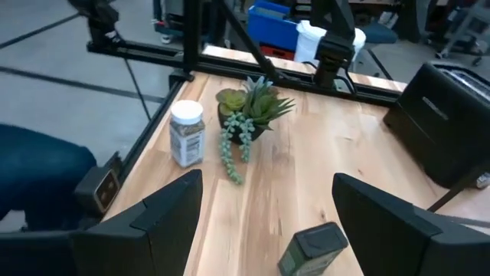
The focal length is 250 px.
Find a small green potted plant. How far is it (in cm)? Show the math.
Pixel: (249, 107)
Opposite edges: (220, 151), (267, 81)
Size in pixels = sqrt((267 - 220)**2 + (151 - 81)**2) = 84 px
Physical size ~ 14.8 cm
Distance = focal length * physical size / size in pixels = 250 * 14.8 / 84 = 44.0 cm
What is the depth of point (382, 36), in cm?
248.1
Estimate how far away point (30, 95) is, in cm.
157.6
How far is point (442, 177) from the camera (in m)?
0.464
